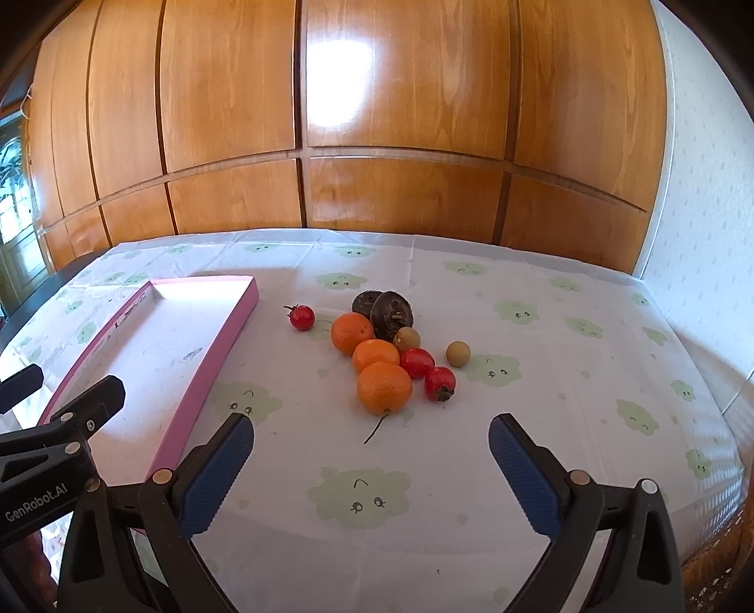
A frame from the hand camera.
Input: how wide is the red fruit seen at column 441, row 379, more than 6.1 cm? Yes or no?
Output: no
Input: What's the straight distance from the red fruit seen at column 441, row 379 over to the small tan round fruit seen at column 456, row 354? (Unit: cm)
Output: 4.7
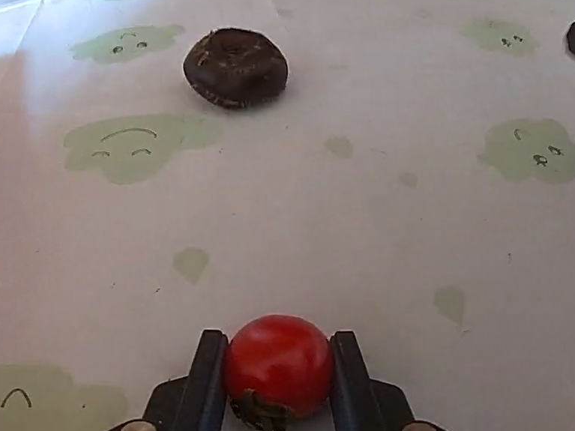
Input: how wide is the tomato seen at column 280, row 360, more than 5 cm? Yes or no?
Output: no
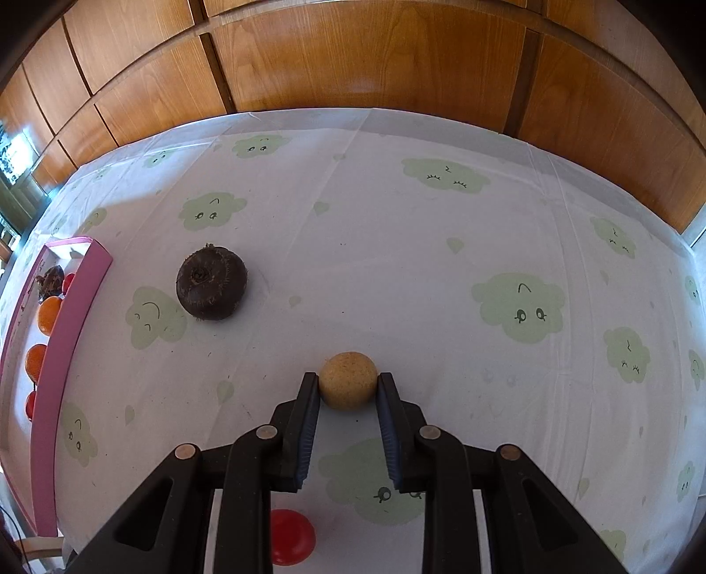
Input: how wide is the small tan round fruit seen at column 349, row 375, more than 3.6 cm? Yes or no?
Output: no
